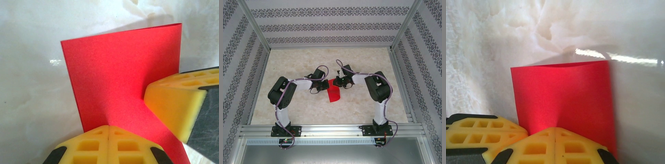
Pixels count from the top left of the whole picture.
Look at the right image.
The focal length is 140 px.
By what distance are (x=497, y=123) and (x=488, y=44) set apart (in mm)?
84

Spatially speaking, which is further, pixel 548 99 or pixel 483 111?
pixel 483 111

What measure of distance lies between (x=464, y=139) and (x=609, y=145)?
4.10 inches

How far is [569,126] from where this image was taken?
0.08 meters

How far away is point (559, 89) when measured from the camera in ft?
0.27

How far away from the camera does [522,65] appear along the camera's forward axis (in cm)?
10.9

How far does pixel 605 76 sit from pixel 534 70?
51mm

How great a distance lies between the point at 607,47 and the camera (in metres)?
0.06

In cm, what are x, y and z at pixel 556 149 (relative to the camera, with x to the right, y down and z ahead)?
(0.0, 3.1, 6.3)

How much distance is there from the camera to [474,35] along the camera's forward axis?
168mm

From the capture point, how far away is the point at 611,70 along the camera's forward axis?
62mm

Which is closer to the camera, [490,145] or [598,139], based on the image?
[598,139]

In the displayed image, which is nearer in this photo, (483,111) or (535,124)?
(535,124)

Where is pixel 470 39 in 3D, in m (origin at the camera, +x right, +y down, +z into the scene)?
(-0.117, -0.060, 0.182)

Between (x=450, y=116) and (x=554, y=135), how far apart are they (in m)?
0.11

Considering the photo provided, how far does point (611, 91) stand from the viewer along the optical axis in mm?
64

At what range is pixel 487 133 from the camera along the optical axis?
108mm
